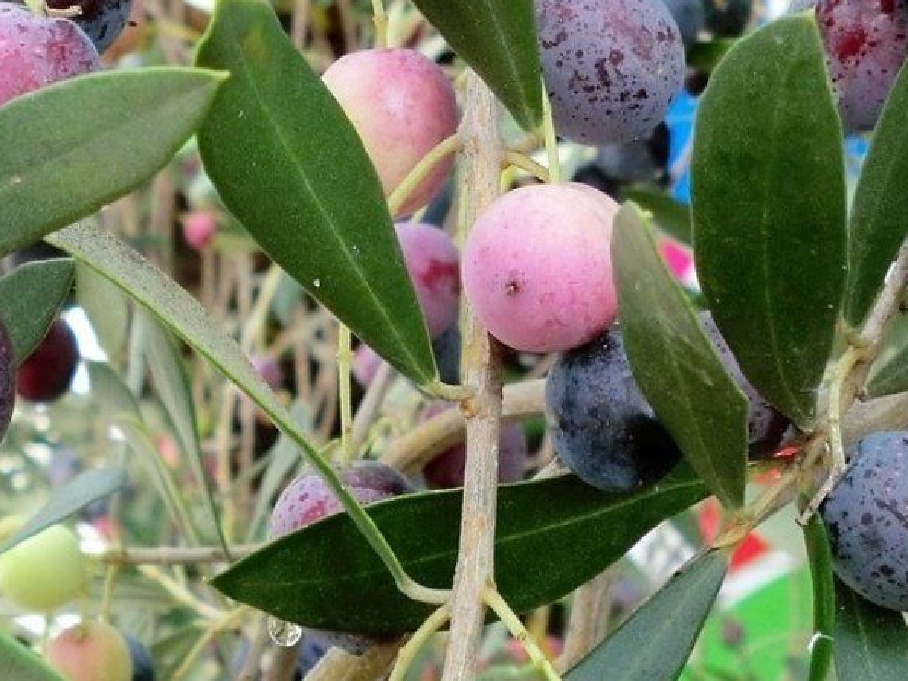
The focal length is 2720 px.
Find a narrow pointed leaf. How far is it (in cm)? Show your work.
Pixel: (429, 545)
Edges: (217, 590), (698, 503)
Span in pixels = sqrt((698 - 217)^2 + (590 - 503)^2) = 489 px
Real span: about 5.3 cm
Distance from the camera = focal length * real span / span in pixels = 2720 * 5.3 / 489 = 29.5 cm
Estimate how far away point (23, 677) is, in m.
0.229
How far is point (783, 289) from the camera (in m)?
0.268
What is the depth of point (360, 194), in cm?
27.0
